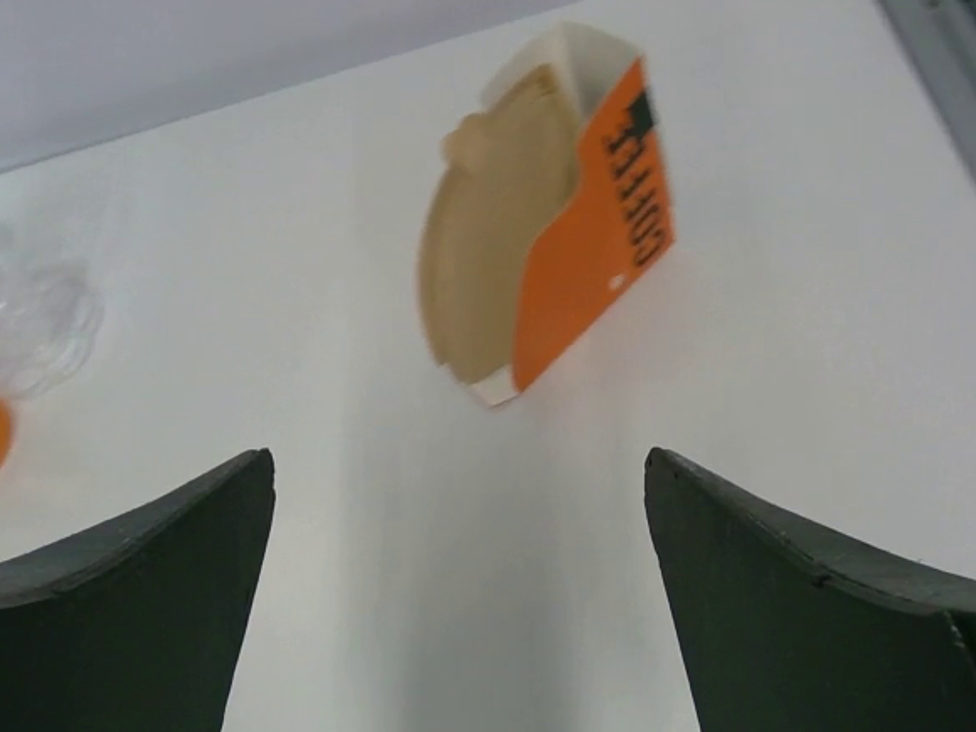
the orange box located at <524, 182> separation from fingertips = 21.4 centimetres
